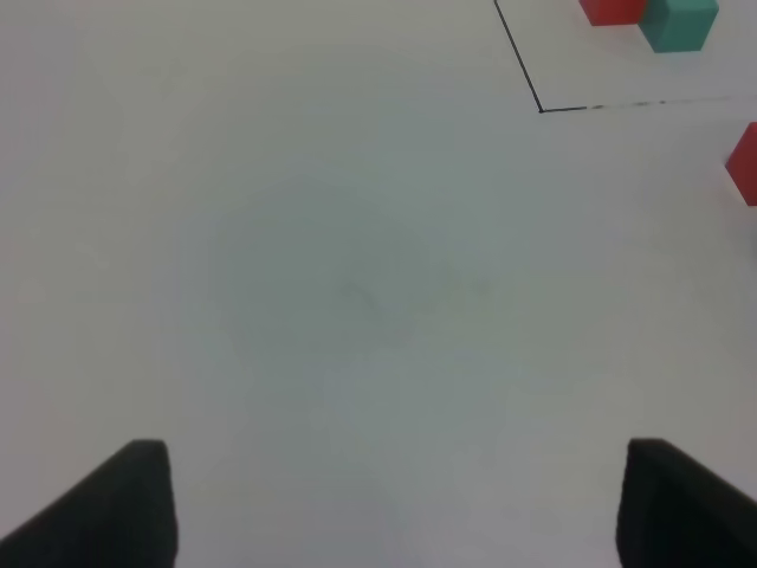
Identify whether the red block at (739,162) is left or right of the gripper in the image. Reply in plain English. I'd say right.
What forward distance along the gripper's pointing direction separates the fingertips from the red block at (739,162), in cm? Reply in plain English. The red block at (739,162) is 36.4 cm ahead.
